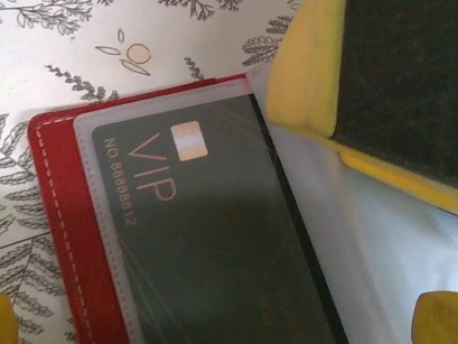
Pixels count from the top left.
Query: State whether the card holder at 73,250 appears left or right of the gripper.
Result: That's left.
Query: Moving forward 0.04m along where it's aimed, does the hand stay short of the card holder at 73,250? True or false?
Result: false
